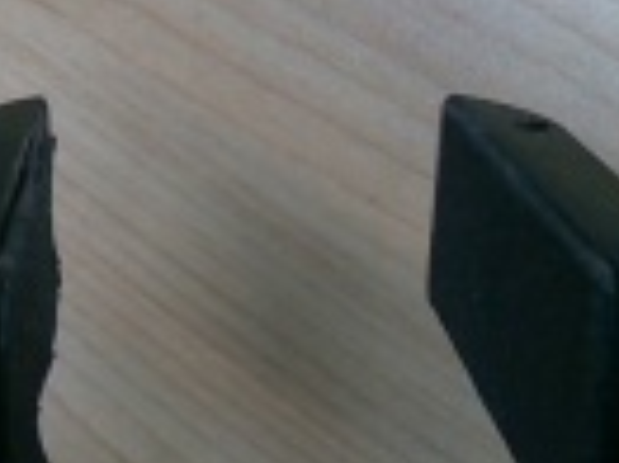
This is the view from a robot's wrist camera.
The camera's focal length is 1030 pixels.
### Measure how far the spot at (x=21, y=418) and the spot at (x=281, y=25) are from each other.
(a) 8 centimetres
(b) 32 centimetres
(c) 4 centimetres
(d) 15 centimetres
(a) 8 centimetres

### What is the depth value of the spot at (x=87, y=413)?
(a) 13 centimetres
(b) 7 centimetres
(a) 13 centimetres

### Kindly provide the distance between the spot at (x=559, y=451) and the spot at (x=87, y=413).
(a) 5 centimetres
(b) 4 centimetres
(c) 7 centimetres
(c) 7 centimetres

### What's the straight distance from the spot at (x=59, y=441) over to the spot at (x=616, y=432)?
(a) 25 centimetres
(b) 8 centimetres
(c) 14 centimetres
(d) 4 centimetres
(b) 8 centimetres

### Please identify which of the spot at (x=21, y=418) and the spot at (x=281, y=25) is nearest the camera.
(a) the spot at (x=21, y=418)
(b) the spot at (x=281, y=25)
(a) the spot at (x=21, y=418)

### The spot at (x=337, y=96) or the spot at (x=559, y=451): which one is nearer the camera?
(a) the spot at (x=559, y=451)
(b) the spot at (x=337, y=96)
(a) the spot at (x=559, y=451)

